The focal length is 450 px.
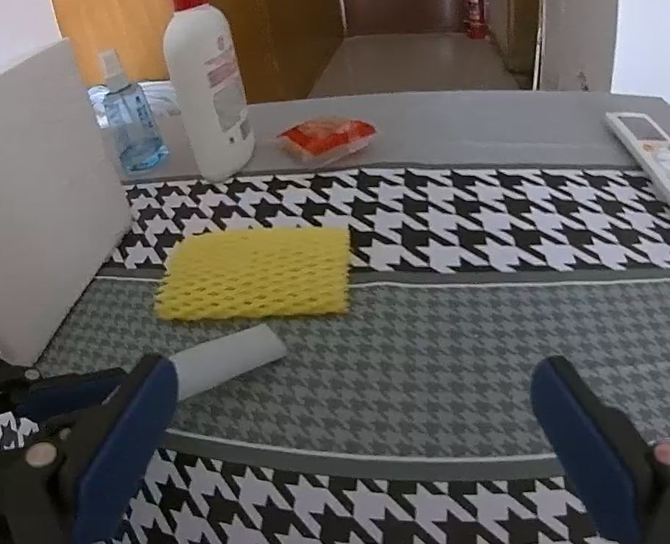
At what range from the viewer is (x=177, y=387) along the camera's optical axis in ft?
0.367

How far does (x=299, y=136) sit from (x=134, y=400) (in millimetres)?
316

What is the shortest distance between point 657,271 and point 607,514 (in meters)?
0.219

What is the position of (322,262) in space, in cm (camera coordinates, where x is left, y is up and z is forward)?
(0.7, 0.5, 25.6)

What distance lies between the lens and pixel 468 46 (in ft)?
9.702

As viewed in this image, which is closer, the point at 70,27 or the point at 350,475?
the point at 350,475

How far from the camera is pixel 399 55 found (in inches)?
115.20

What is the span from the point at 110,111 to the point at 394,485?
0.390m

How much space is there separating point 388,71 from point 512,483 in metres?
2.881

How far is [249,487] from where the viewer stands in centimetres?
17.6

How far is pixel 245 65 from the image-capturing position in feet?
5.340

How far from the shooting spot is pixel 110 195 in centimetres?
31.1

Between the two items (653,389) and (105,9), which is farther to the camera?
(105,9)

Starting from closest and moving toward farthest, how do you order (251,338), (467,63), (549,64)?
(251,338) < (549,64) < (467,63)

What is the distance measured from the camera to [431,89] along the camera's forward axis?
93.39 inches

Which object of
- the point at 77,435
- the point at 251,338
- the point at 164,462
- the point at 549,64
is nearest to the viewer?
the point at 77,435

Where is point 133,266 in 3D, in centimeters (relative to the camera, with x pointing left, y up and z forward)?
(14.5, 0.2, 30.2)

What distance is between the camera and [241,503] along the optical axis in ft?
0.562

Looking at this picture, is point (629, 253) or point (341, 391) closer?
point (341, 391)

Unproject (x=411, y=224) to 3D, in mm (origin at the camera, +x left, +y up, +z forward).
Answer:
(-50, 30, 290)

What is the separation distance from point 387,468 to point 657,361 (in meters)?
0.144

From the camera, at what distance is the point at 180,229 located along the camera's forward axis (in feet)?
1.076

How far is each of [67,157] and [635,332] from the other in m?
0.362
